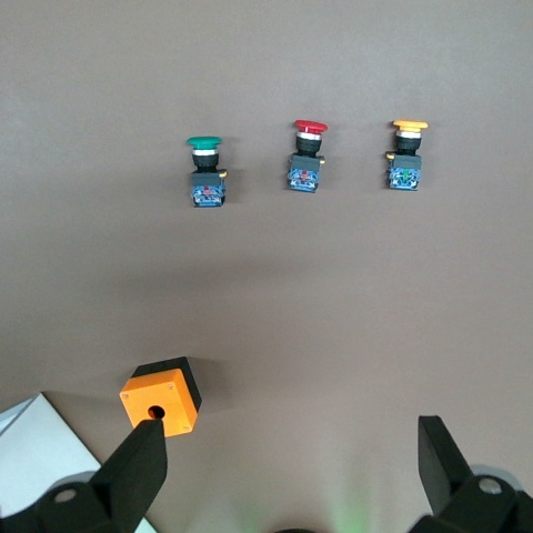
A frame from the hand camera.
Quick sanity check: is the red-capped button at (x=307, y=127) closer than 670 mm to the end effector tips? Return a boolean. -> True
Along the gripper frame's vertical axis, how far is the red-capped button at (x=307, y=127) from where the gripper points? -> Up 177 mm
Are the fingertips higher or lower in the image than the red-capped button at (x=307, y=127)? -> Lower
